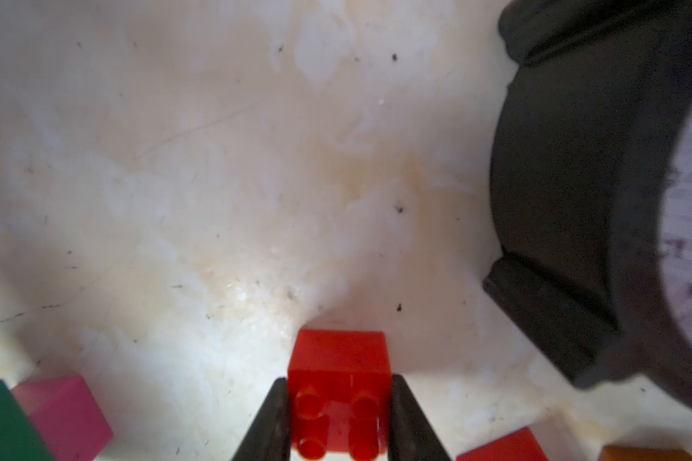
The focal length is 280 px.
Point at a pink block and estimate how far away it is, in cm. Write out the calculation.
Pixel: (65, 418)
Edge pixels: (44, 380), (94, 458)
Size in the image = √((94 − 44)² + (458 − 380)²) = 93 px
Actual size ≈ 3.6 cm
Depth = focal length × actual size / size in the image = 280 × 3.6 / 93 = 10.8 cm
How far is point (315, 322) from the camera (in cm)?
10.1
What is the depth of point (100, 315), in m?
0.105
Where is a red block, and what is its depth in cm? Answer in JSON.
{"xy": [338, 354], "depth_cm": 8.7}
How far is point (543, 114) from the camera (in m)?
0.062
